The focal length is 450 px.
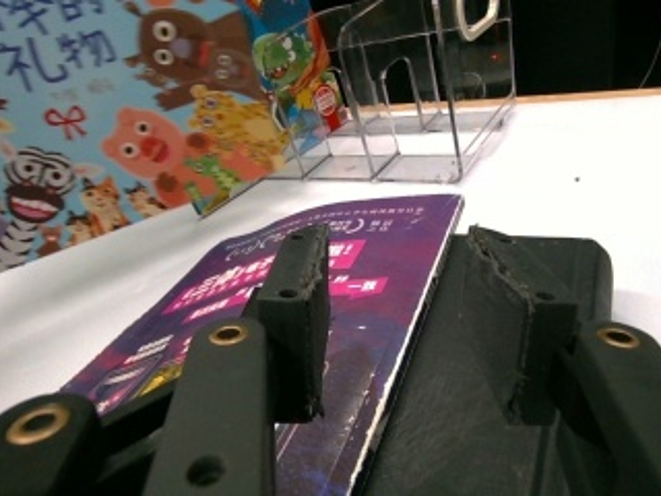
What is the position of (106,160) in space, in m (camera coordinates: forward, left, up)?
(0.364, 0.175, 0.069)

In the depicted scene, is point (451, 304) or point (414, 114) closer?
point (451, 304)

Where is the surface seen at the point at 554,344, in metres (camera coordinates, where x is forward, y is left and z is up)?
(0.072, -0.037, -0.016)

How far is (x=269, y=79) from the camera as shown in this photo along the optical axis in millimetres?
451

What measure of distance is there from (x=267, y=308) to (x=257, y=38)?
1.381 ft

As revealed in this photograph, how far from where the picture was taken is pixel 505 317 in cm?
8.0

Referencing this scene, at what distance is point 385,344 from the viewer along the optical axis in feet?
0.531

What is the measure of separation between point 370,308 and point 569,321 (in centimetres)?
11.4

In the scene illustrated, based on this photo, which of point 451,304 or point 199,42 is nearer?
point 451,304

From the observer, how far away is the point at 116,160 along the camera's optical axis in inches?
14.49

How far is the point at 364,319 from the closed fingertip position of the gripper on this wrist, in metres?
0.069

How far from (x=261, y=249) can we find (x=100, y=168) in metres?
0.179

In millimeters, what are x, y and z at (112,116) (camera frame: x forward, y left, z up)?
(359, 168, 102)

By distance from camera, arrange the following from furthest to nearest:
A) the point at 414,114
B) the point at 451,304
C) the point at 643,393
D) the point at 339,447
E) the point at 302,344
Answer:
the point at 414,114 → the point at 451,304 → the point at 339,447 → the point at 302,344 → the point at 643,393

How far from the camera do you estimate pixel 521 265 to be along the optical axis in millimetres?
82

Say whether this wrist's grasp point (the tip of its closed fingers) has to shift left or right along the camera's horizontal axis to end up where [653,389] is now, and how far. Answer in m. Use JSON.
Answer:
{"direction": "right", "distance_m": 0.026}

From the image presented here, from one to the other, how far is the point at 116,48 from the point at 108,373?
250 millimetres

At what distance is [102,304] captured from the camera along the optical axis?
0.349 m

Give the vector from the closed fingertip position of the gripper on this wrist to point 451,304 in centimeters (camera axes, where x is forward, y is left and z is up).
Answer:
(6.7, -3.2, -1.6)

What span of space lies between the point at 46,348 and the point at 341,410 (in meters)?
0.267

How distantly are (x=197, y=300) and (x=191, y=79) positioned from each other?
0.220 meters

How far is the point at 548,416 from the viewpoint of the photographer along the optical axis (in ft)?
0.250

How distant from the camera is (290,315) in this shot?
76mm

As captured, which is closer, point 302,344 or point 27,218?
point 302,344

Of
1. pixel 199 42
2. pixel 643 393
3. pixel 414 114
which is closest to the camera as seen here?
pixel 643 393

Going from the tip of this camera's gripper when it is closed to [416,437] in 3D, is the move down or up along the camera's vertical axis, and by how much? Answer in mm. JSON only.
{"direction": "down", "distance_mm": 51}

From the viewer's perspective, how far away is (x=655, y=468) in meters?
0.044
